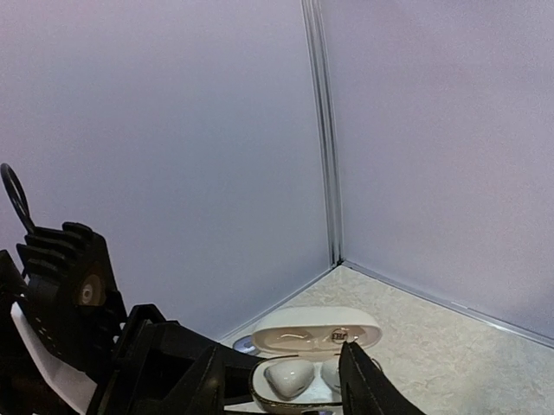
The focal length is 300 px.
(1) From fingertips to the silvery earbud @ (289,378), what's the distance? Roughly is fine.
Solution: 1 cm
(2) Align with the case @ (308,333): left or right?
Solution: right
